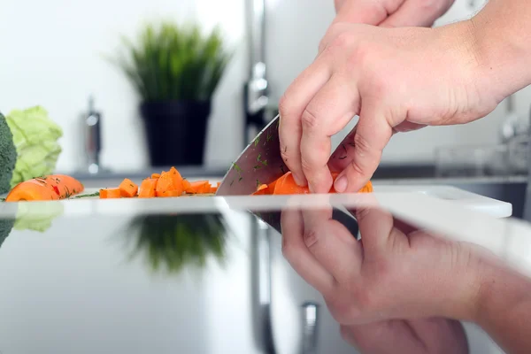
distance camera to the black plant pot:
1.49 m
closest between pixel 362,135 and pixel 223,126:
Pixel 362,135
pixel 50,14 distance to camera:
1.59 m
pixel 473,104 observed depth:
0.64 m
